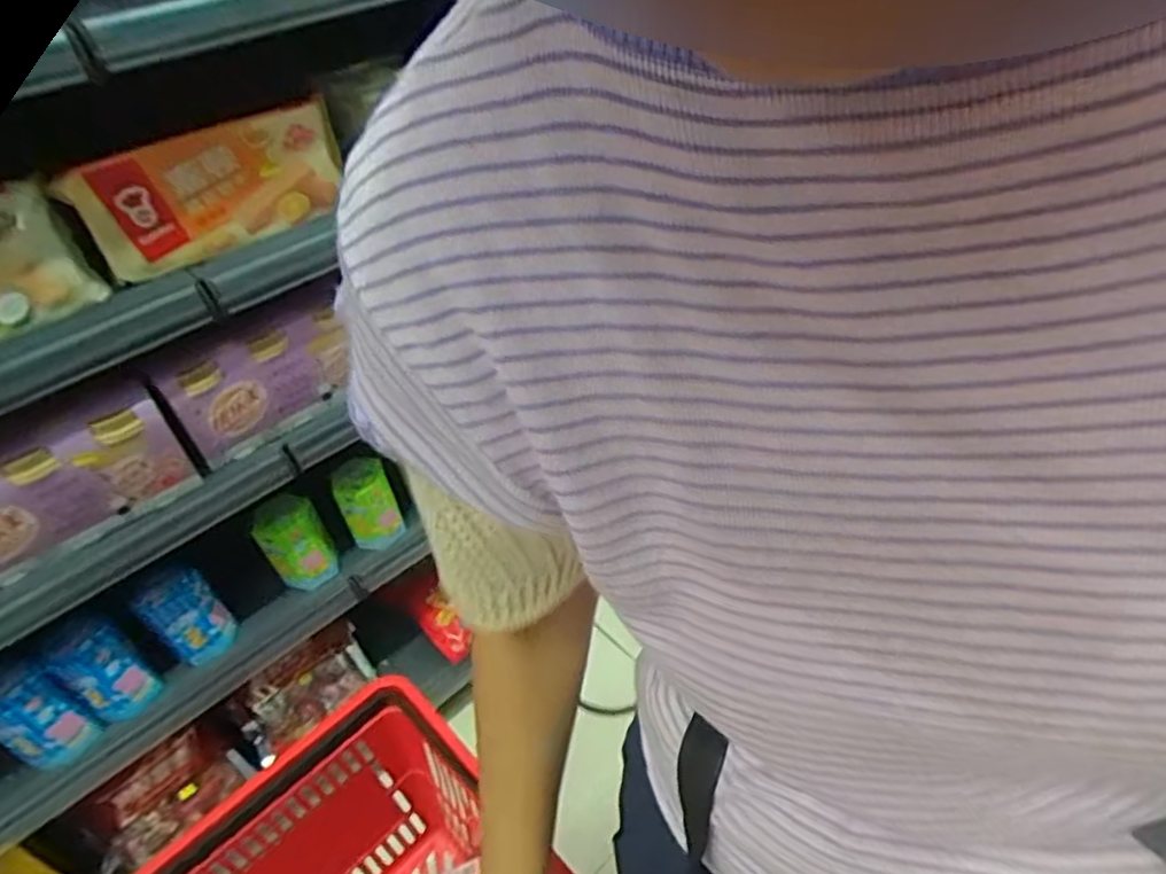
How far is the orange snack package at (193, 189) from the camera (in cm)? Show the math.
Edges: (87, 230), (336, 147)
Physical size ≈ 27.1 cm
Apparent size = sqrt((336 - 87)^2 + (230 - 147)^2) = 262 px
Focal length ≈ 700 px
Distance from the camera = focal length * physical size / apparent size = 700 * 27.1 / 262 = 72.4 cm
